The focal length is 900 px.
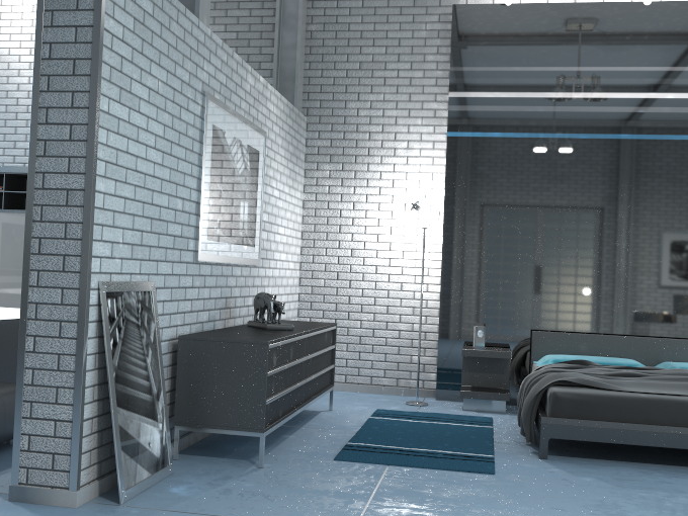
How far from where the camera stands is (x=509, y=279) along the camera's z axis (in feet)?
25.7

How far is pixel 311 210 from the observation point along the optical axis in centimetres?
829

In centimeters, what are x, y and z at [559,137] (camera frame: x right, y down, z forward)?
(185, -104, 781)

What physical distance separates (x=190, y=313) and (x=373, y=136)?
350 centimetres

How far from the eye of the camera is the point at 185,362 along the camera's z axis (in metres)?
4.88

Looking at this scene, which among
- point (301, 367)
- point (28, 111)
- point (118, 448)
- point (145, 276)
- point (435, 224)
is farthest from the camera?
point (28, 111)

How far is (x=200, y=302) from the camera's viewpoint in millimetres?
5424

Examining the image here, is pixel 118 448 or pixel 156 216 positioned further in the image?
pixel 156 216

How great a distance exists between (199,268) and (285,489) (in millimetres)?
1575

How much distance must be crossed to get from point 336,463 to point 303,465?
21 centimetres

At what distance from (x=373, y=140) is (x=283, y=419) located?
3.63 metres

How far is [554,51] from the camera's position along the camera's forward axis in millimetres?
7837

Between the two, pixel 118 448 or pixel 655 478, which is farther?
pixel 655 478

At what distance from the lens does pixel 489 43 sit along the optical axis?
7930 millimetres

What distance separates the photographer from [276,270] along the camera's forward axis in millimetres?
7373

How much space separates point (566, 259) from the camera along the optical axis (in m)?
7.78

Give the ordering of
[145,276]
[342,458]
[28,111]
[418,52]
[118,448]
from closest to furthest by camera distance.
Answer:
[118,448], [145,276], [342,458], [418,52], [28,111]

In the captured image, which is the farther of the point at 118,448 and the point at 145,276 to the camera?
the point at 145,276

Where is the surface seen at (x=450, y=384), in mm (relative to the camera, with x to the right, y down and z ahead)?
(929, 1109, 7900)

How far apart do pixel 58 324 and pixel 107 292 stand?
28 centimetres

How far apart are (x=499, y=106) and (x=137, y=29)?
4329 mm

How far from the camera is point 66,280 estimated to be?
12.7ft

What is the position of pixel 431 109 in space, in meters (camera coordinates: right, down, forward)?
(0.79, -1.34, 8.14)
